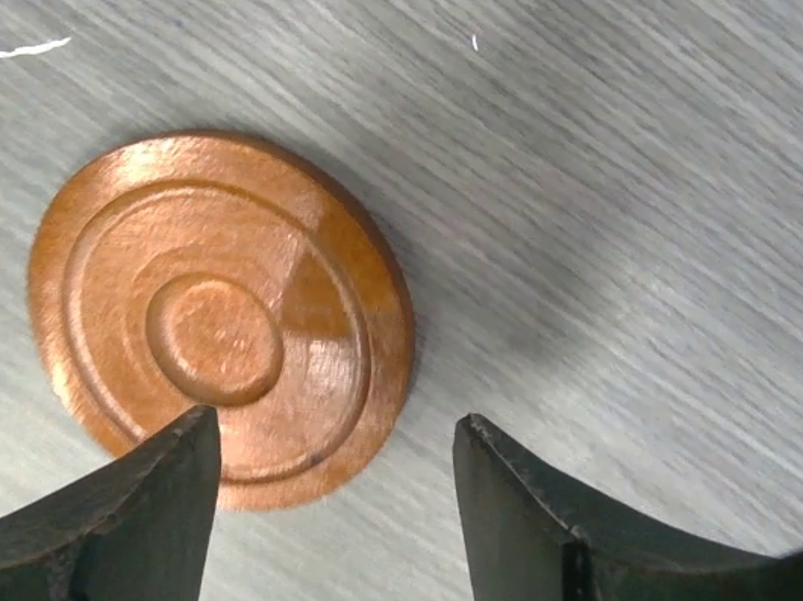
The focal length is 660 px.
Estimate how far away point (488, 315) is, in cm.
16.7
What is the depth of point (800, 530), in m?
0.17
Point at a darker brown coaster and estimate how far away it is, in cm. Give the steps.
Pixel: (220, 297)
Endpoints: (39, 227), (404, 399)
Apparent span = sqrt((404 - 39)^2 + (399 - 227)^2) = 403 px
Physical span ≈ 10.9 cm
Distance = focal length * physical span / apparent span = 660 * 10.9 / 403 = 17.9 cm
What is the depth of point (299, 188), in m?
0.16
